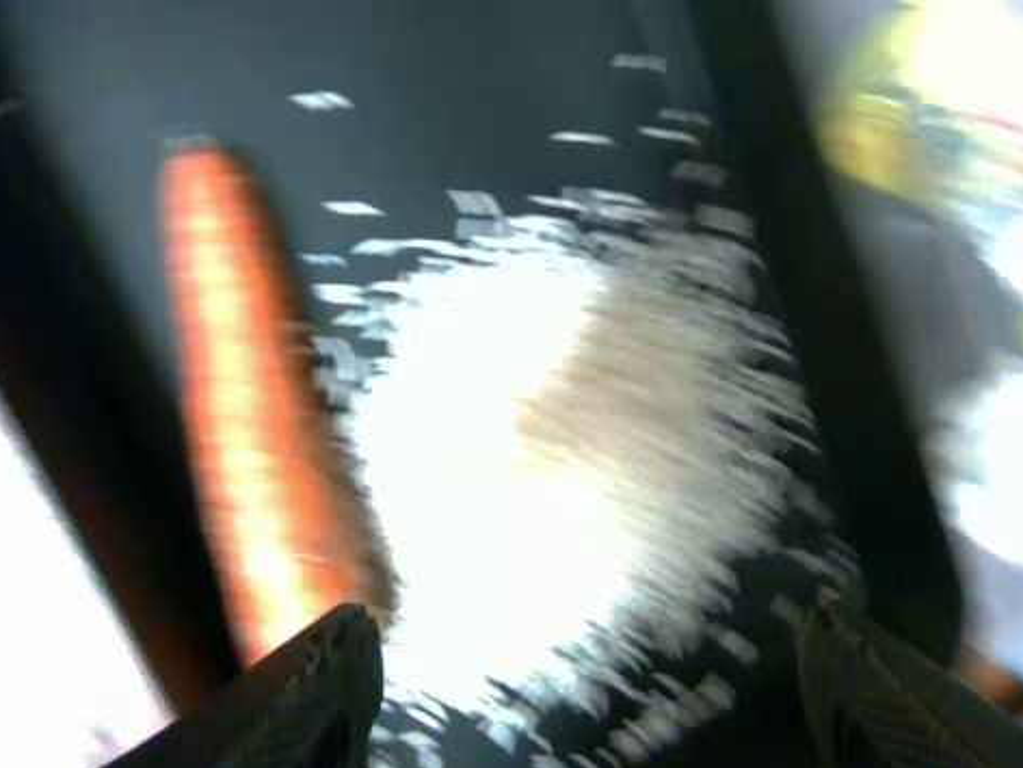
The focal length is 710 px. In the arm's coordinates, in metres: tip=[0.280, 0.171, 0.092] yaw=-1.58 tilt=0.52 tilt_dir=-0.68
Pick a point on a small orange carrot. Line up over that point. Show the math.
Small orange carrot: pixel (280, 505)
Spot straight below the gripper: (455, 495)
Error right in the picture: about -0.043 m
Error up in the picture: about 0.004 m
Picture right, in the arm's axes = (cos(yaw), sin(yaw)) = (cos(-1.58), sin(-1.58)) = (-0.009, -1.000)
Picture up, in the arm's axes = (-sin(yaw), cos(yaw)) = (1.000, -0.009)
Move = error right * picture right + error up * picture up = -0.043 * (-0.009, -1.000) + 0.004 * (1.000, -0.009) = (0.004, 0.043) m
Goal = tip + move = (0.280, 0.171) + (0.004, 0.043) = (0.284, 0.214) m
Distance to move = sqrt(0.004^2 + 0.043^2) = 0.043 m
Lined up before the move (within 0.02 m)? 0.043 >= 0.02, so no
